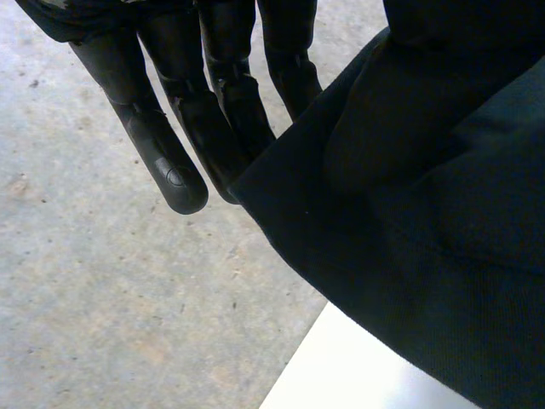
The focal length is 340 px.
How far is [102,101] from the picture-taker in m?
0.451

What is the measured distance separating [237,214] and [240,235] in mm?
29

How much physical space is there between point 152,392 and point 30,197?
0.943 feet

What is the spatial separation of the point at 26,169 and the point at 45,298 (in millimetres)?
165

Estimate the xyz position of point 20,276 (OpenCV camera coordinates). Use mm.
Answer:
(-309, 84, 404)

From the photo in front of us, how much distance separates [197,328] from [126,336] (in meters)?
0.087

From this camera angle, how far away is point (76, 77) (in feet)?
1.481

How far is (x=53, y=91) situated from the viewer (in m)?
0.444

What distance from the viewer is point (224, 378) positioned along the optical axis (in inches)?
16.44

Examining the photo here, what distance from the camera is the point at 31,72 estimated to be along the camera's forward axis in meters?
0.444

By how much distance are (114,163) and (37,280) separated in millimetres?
172

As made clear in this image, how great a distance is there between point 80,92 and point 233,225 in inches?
10.83

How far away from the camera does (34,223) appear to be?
415mm

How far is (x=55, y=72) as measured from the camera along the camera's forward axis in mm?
448

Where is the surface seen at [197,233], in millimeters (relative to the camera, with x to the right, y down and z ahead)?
(-99, 34, 441)

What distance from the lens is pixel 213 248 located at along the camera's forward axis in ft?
1.448

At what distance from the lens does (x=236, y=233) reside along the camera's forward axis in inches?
17.67

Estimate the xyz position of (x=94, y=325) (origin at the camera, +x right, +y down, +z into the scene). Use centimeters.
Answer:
(-22.0, 14.4, 40.7)
